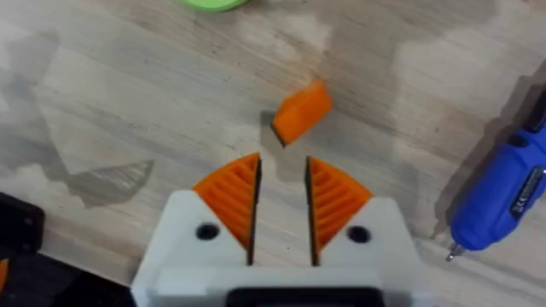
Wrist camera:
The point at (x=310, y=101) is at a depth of 24cm.
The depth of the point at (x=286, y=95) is 29cm.
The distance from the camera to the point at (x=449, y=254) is 33cm.
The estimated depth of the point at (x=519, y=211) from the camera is 26cm.
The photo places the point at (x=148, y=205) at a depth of 35cm.
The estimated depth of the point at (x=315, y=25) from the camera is 27cm.
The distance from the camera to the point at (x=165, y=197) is 34cm.
